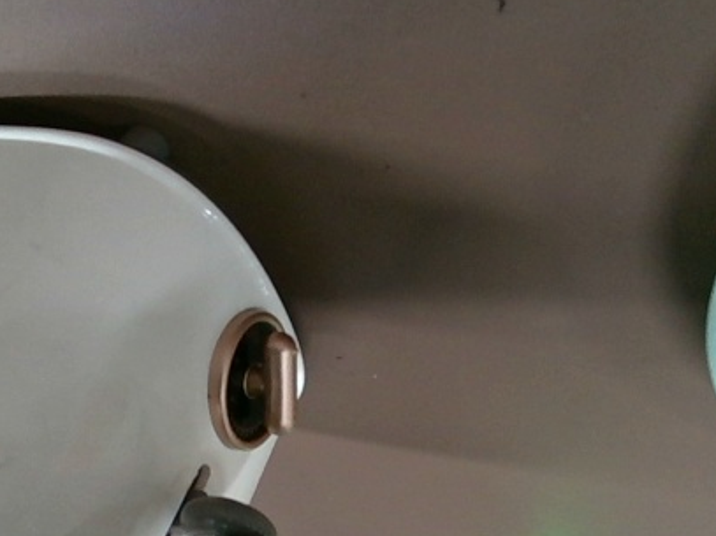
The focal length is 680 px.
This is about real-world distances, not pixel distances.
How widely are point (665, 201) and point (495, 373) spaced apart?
87 mm

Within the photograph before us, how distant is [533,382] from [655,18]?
12.3 cm

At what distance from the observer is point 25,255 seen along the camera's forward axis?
15.2cm

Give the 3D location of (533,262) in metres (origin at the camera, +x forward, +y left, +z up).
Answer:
(0.185, -0.046, 0.001)

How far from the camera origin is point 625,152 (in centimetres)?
15.3

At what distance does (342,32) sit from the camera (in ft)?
0.498

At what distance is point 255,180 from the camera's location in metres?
0.193

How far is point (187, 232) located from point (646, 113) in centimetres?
10.8

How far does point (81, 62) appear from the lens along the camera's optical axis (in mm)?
179

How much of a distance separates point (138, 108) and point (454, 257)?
0.315 feet

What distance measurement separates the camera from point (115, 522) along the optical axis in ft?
0.460

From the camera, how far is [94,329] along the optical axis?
148 mm

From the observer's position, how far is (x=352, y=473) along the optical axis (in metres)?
0.318

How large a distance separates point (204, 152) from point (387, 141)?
0.054m

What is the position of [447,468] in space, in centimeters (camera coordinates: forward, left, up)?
(28.5, -3.8, -8.5)

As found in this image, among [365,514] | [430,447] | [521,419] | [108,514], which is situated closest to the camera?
[108,514]

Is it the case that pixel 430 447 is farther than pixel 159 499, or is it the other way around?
pixel 430 447

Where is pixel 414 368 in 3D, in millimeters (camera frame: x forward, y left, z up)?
(238, -19, -35)

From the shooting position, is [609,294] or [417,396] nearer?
[609,294]

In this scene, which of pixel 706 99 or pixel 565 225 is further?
pixel 565 225

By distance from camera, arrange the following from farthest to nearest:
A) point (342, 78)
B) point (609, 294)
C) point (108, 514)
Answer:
1. point (609, 294)
2. point (342, 78)
3. point (108, 514)

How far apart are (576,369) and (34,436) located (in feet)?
0.510

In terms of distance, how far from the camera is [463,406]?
0.246m
